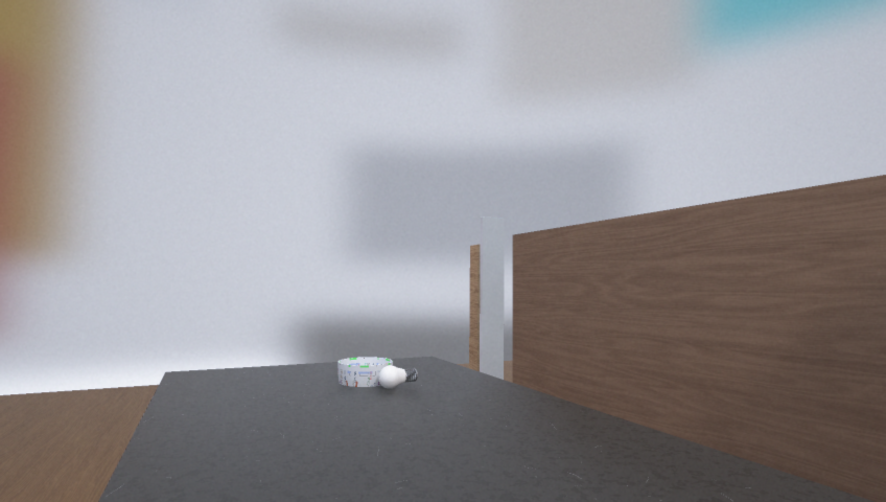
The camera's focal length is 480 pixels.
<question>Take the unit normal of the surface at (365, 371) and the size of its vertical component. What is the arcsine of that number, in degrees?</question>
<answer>Roughly 1 deg</answer>
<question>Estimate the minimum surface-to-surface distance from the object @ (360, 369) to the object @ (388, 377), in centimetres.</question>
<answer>Roughly 1 cm</answer>
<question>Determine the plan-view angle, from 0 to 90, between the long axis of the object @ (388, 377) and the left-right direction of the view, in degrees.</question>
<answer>Roughly 31 deg</answer>
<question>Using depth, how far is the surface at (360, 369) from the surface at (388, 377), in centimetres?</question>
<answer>Roughly 6 cm</answer>
